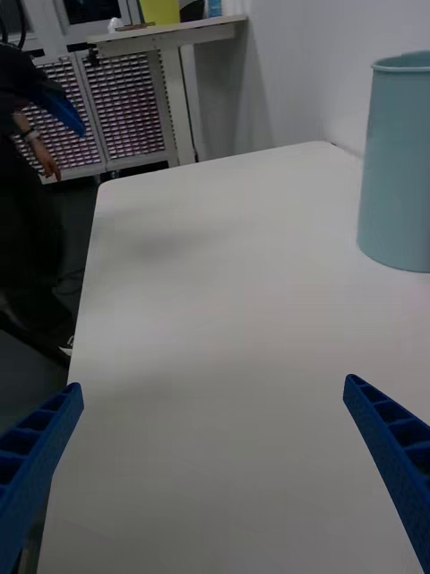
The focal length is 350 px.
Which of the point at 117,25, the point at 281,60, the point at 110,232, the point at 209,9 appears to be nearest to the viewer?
the point at 110,232

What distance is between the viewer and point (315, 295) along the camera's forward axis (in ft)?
1.399

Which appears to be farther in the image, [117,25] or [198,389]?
[117,25]

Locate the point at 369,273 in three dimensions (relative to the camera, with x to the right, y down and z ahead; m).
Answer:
(0.202, -0.020, 0.447)

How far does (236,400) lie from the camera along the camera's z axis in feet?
1.059

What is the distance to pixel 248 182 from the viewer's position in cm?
75.3

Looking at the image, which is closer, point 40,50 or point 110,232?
point 110,232

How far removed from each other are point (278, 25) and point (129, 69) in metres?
2.715

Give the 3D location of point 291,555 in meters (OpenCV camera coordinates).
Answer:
(0.052, 0.171, 0.223)

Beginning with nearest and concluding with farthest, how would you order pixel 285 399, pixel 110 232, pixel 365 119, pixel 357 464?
1. pixel 357 464
2. pixel 285 399
3. pixel 110 232
4. pixel 365 119

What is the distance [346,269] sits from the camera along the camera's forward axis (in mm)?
460

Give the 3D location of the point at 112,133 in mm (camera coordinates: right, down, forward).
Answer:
(-999, -1583, 3540)

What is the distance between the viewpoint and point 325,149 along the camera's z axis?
0.864 meters

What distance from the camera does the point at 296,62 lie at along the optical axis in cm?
99.8

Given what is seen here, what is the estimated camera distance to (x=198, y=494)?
261 mm

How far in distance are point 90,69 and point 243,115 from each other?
7.740ft

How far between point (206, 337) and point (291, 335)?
9.3 centimetres

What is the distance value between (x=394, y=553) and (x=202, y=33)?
5.432 ft

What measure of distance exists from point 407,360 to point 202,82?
2.469 m

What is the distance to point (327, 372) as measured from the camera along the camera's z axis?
1.095 feet

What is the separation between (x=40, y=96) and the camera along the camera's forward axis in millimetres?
401

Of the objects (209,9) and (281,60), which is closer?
(281,60)

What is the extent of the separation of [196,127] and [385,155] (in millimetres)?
2874
